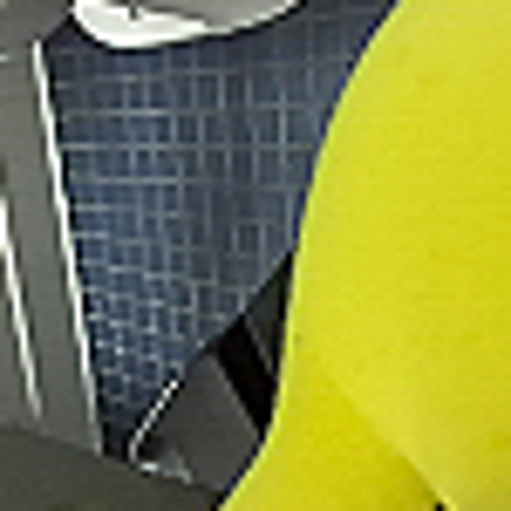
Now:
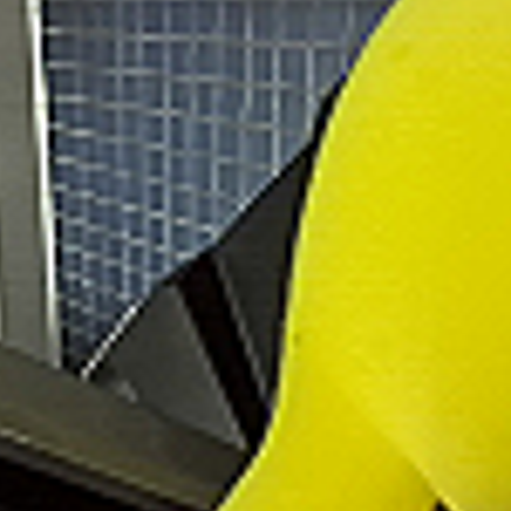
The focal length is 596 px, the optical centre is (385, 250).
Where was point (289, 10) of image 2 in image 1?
[287, 76]
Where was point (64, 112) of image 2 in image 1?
[82, 190]
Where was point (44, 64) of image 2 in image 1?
[59, 150]
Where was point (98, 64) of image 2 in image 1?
[111, 143]
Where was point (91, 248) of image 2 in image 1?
[120, 317]
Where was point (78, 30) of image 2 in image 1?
[88, 113]
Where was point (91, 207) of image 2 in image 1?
[117, 278]
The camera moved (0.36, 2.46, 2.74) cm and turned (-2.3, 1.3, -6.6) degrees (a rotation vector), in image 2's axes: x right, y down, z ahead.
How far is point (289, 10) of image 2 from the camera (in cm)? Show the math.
Same point in image 1: (287, 76)
Lens distortion: small
Without the rotation = (287, 76) rotated by (2.3, -1.3, 6.6) degrees = (294, 38)
Parallax in y = 38 - 10 = 28 px
Pixels from centre = 38 - 250 = -212 px
Depth = (focal length * move down - pixels from centre * move ahead) / parallax = (596 * 2.46 - (-212) * 2.74) / 28 = (1466.16 - (-580.88)) / 28 = 2047.04 / 28 = 73.1 cm
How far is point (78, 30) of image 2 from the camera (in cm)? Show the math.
Same point in image 1: (88, 113)
Lens distortion: small
Without the rotation = (88, 113) rotated by (2.3, -1.3, 6.6) degrees = (87, 51)
Parallax in y = 51 - 30 = 21 px
Pixels from centre = 51 - 250 = -199 px
Depth = (focal length * move down - pixels from centre * move ahead) / parallax = (596 * 2.46 - (-199) * 2.74) / 21 = (1466.16 - (-545.26)) / 21 = 2011.42 / 21 = 95.8 cm
